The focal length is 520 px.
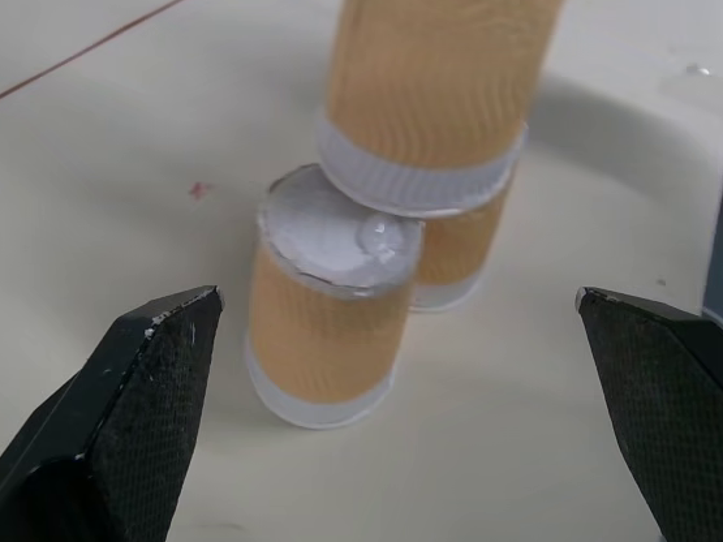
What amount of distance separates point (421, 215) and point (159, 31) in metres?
0.28

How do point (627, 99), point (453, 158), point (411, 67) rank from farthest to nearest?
point (627, 99), point (453, 158), point (411, 67)

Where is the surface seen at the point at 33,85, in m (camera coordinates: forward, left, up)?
(0.289, 0.188, 0.107)

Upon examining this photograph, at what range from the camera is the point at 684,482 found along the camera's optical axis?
71 mm

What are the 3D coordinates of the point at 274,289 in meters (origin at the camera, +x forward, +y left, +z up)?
(0.162, 0.027, -0.006)

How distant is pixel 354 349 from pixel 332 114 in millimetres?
76

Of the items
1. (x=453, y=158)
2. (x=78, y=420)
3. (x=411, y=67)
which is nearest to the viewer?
(x=78, y=420)

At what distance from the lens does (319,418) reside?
0.20 m

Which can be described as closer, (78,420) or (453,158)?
(78,420)

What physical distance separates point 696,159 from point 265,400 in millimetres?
329

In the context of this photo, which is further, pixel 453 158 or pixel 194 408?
pixel 453 158

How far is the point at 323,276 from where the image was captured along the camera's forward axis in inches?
5.90

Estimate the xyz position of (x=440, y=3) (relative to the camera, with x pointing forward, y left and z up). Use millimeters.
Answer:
(108, -17, 57)

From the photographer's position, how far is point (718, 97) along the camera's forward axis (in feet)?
1.32

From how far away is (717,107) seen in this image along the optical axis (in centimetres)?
39.3

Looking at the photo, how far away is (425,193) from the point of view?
15.1 cm

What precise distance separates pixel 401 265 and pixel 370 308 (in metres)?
0.02

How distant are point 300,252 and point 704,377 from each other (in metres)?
0.11

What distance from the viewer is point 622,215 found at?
30.6 centimetres

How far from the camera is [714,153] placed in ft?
1.17

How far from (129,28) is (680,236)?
0.37 m

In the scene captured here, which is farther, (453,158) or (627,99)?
(627,99)

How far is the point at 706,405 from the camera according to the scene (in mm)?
67
